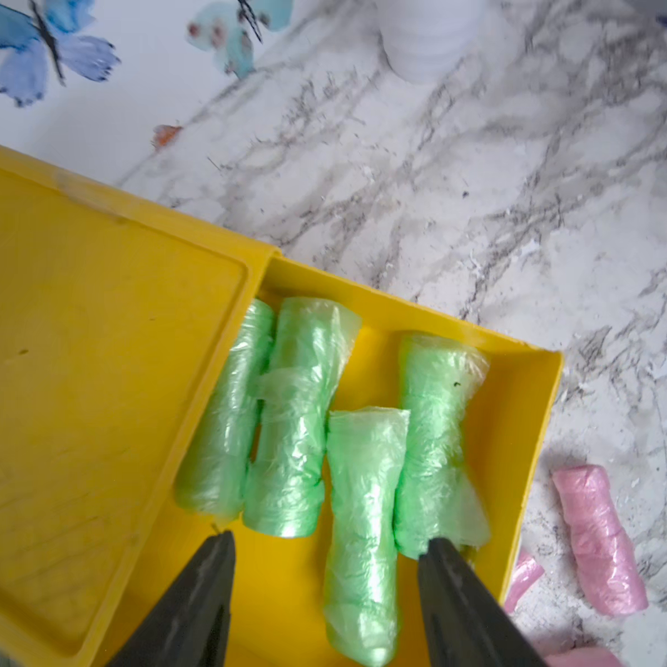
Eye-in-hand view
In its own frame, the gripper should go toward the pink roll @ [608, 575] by 22 centimetres right and 19 centimetres down.
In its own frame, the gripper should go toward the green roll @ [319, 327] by 0 centimetres left and 1 centimetre up.
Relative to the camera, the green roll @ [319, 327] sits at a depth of 18 centimetres.
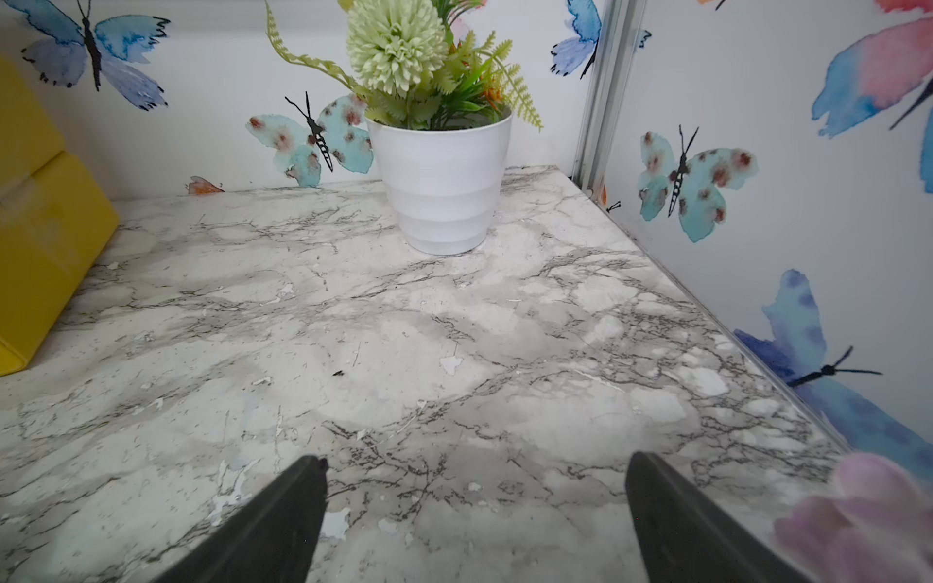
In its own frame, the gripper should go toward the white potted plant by 2 centimetres left and 10 centimetres up.
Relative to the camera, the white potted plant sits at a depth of 24 centimetres.
